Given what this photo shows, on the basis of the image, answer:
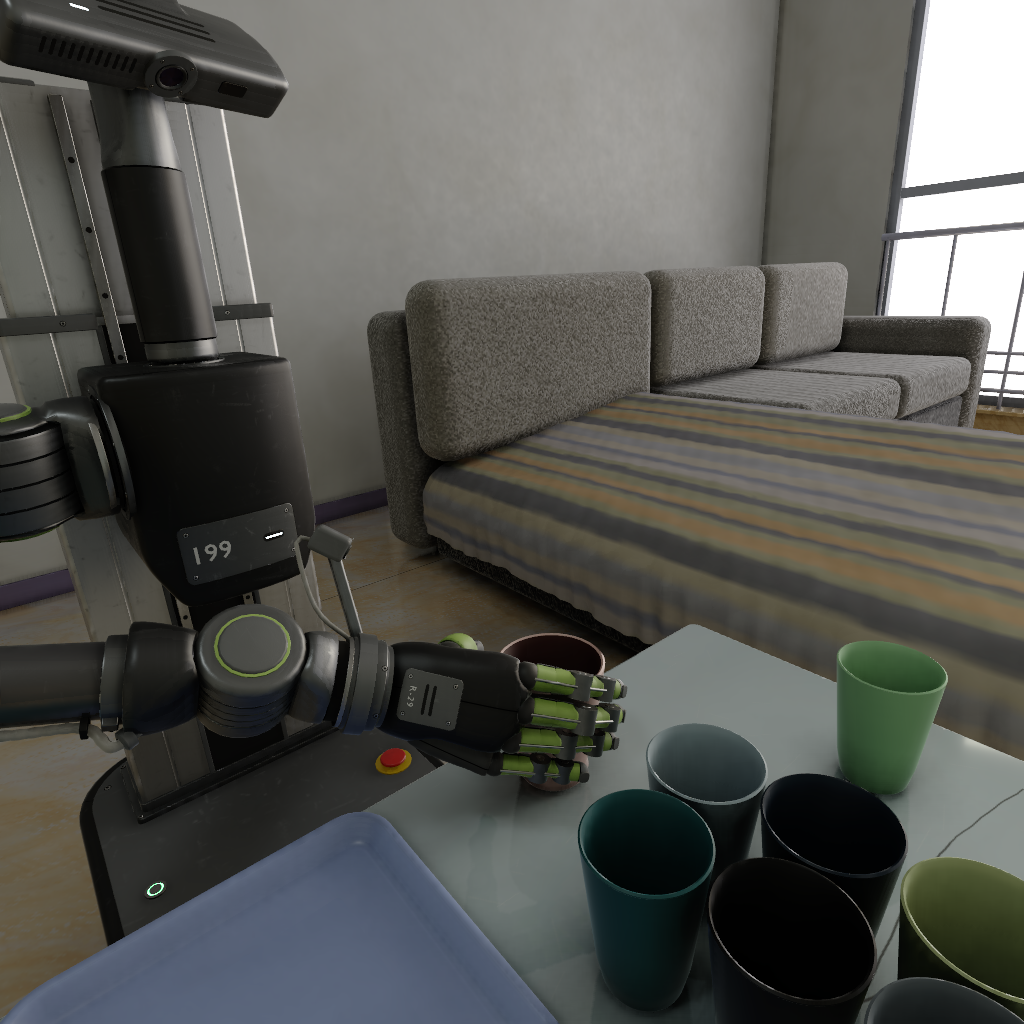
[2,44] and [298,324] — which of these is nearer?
[2,44]

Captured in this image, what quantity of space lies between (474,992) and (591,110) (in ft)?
10.801

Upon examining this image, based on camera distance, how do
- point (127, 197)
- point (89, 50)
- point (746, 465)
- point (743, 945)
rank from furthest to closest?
point (746, 465) → point (127, 197) → point (89, 50) → point (743, 945)

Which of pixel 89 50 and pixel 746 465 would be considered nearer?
pixel 89 50

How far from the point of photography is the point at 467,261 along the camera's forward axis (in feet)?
8.733

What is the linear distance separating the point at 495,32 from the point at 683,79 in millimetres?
1190

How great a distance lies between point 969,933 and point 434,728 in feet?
1.010

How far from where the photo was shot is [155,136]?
52.7 centimetres

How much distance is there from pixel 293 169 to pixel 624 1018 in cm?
243.7

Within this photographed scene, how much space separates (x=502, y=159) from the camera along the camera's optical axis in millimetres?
2658

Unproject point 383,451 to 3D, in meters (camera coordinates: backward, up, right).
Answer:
(-2.039, 0.192, -0.408)

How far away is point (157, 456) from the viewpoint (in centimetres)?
54.6

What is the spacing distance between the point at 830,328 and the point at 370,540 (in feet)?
7.758

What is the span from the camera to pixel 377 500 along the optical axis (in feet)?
8.641

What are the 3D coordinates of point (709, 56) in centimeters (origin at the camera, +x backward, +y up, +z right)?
(-328.7, 233.0, 101.0)

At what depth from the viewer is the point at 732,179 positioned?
362.4 cm

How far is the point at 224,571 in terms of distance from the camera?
23.56 inches

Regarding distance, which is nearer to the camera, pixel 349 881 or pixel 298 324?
pixel 349 881

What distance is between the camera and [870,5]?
10.572ft

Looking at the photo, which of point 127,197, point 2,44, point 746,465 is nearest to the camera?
point 2,44

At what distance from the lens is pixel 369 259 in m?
2.395

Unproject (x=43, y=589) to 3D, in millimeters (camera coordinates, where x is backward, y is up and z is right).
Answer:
(-1967, -237, -1434)

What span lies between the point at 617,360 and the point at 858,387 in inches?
33.24
